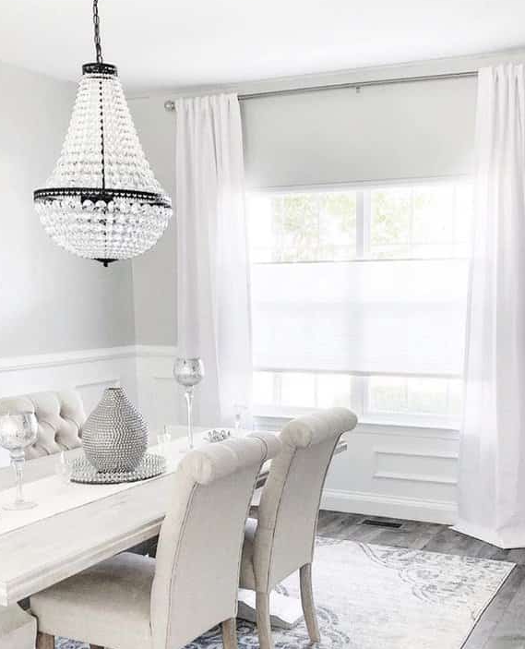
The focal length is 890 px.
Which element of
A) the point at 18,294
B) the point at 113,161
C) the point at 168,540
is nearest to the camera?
the point at 168,540

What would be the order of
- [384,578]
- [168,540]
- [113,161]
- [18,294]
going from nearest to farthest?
1. [168,540]
2. [113,161]
3. [384,578]
4. [18,294]

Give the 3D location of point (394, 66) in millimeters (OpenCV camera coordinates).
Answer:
(725, -1422, 5089)

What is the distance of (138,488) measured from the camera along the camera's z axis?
113 inches

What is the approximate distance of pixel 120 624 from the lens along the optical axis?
8.09ft

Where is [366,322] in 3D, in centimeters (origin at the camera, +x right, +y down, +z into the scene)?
(61, -1, 524)

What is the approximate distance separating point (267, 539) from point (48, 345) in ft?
8.85

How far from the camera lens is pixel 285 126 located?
538cm

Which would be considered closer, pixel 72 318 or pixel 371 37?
pixel 371 37

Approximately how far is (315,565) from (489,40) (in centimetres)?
275

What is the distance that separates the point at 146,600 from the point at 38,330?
2.95m

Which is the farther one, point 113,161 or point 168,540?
point 113,161

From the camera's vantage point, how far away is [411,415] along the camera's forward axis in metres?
5.26

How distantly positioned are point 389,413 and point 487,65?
78.3 inches

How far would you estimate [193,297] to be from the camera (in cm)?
554

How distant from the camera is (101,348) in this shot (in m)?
5.70

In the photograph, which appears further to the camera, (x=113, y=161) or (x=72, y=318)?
(x=72, y=318)

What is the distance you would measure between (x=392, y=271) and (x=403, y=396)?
737 mm

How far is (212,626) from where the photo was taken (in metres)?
2.65

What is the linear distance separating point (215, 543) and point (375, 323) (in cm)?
283

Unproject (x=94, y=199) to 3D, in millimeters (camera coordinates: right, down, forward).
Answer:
(-564, -416, 2995)

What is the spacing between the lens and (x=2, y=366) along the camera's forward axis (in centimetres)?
483

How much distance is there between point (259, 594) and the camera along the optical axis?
2989 millimetres
